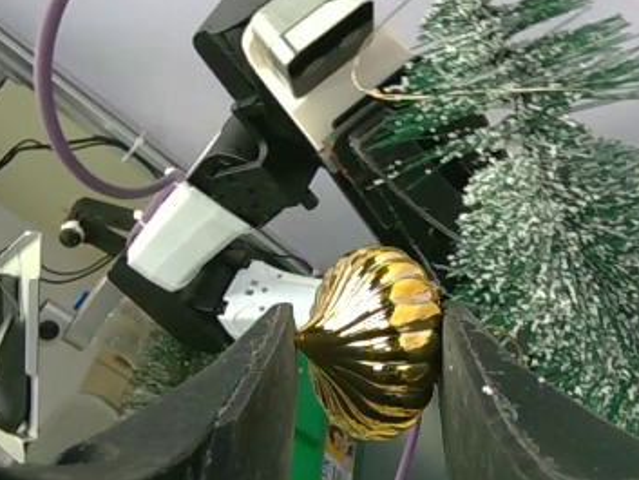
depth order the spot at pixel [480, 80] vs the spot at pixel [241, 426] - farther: the spot at pixel [480, 80]
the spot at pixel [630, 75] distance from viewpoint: 18cm
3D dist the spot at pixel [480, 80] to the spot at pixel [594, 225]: 5cm
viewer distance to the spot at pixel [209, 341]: 64cm
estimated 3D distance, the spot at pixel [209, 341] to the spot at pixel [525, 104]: 49cm
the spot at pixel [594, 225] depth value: 19cm
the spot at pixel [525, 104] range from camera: 18cm
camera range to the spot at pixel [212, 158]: 43cm
